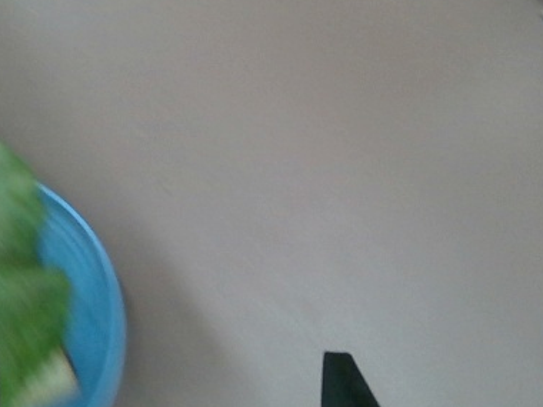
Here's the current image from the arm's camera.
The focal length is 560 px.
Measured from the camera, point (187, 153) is 37 centimeters away.
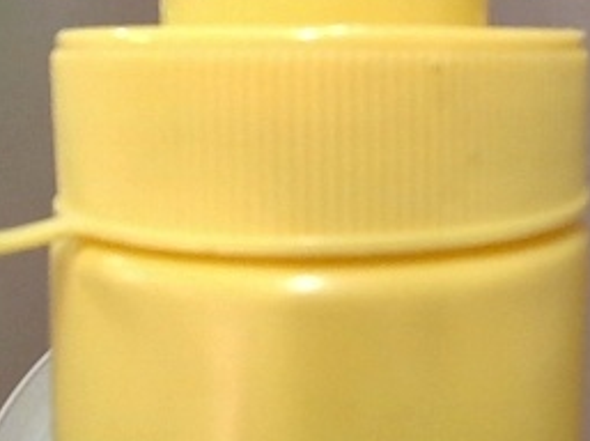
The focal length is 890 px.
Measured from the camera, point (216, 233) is 8 centimeters away.
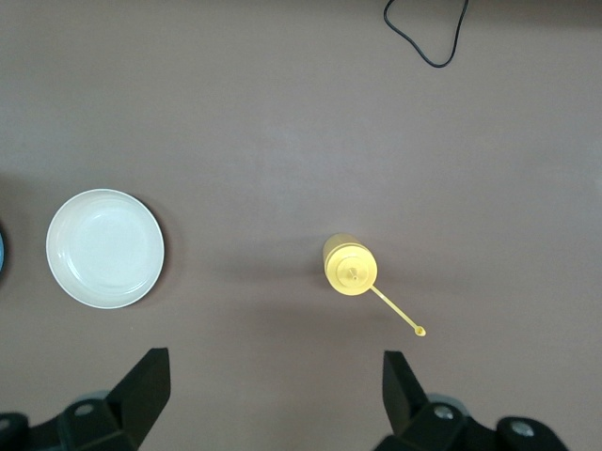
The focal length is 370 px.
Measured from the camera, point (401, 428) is 12 centimeters away.
